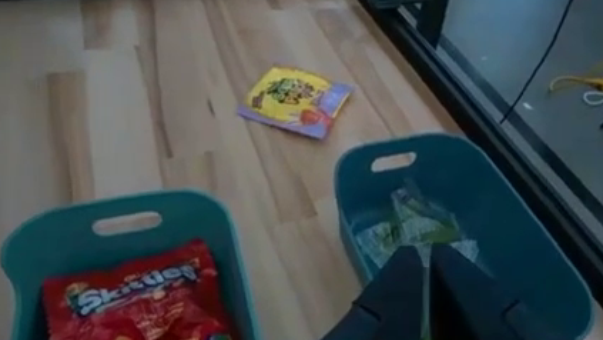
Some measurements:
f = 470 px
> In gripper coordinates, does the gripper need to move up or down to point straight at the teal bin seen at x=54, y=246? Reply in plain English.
To aim directly at the teal bin seen at x=54, y=246, the end effector must shift, in its own frame, down.
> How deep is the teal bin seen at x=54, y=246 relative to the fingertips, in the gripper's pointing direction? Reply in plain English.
The axial distance from the jaws to the teal bin seen at x=54, y=246 is 11.1 centimeters.
